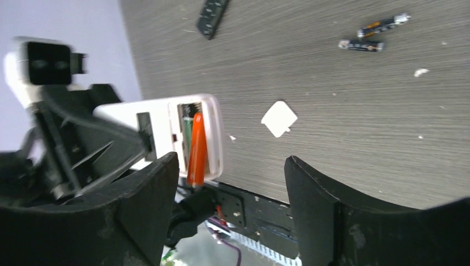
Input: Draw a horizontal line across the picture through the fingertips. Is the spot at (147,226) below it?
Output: Yes.
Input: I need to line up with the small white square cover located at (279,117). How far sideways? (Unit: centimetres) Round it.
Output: About 6 centimetres right.
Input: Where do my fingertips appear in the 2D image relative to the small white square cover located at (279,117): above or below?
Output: The fingertips appear below the small white square cover located at (279,117) in the 2D image.
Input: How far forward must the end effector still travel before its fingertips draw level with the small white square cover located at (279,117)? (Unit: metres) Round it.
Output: Roughly 0.15 metres ahead of the tips.
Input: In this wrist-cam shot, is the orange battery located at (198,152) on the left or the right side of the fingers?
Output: Easy: left.
